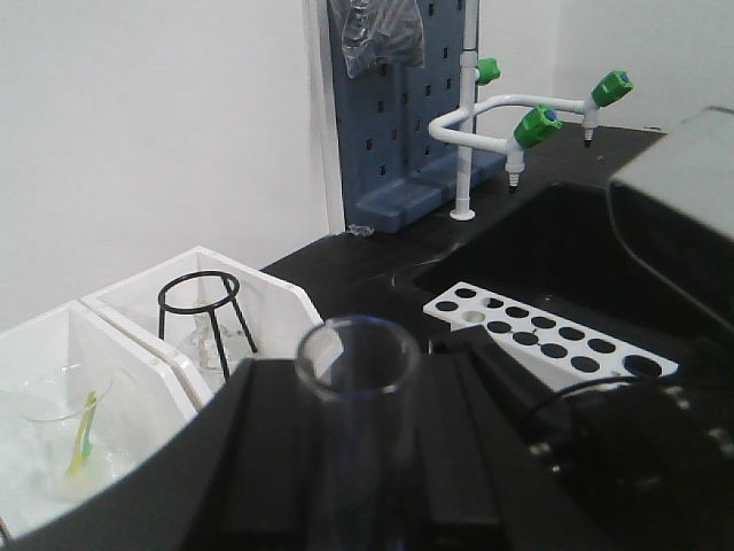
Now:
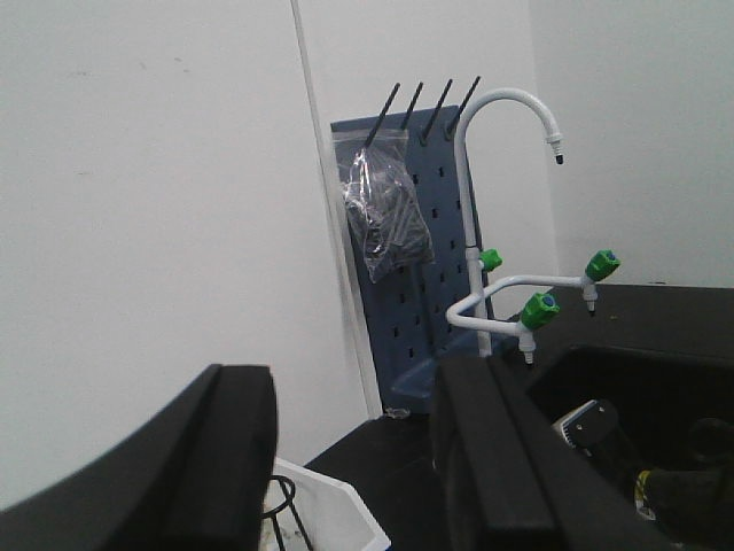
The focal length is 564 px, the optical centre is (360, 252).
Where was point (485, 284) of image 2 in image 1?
[476, 100]
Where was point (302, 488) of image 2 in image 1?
[249, 288]
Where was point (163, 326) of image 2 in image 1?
[88, 90]
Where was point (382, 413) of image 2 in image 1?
[344, 230]
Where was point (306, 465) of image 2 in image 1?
[258, 269]
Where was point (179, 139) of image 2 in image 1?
out of view
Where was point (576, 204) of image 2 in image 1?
[586, 30]
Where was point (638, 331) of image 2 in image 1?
hidden
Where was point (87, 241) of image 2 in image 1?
out of view
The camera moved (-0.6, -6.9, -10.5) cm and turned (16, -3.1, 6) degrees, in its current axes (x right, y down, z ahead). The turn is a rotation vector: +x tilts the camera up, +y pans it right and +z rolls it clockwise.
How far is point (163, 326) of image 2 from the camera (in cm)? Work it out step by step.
In image 1: (88, 90)
Lens distortion: small
Without the rotation = (88, 90) rotated by (-16, 3.1, -6) degrees = (126, 279)
Disparity in y = 279 − 326 = -47 px
Pixels from centre = 279 − 252 = 27 px
Depth = (focal length × move down − pixels from centre × move ahead) ÷ disparity = (564 × (-6.9) − 27 × (-10.5)) ÷ (-47) = (-3891.6 − (-283.5)) ÷ (-47) = -3608.1 ÷ (-47) = 76.8 cm
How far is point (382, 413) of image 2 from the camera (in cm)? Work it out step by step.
In image 1: (344, 230)
Lens distortion: small
Without the rotation = (344, 230) rotated by (-16, 3.1, -6) degrees = (381, 390)
Disparity in y = 390 − 413 = -23 px
Pixels from centre = 390 − 252 = 138 px
Depth = (focal length × move down − pixels from centre × move ahead) ÷ disparity = (564 × (-6.9) − 138 × (-10.5)) ÷ (-23) = (-3891.6 − (-1449)) ÷ (-23) = -2442.6 ÷ (-23) = 106.2 cm
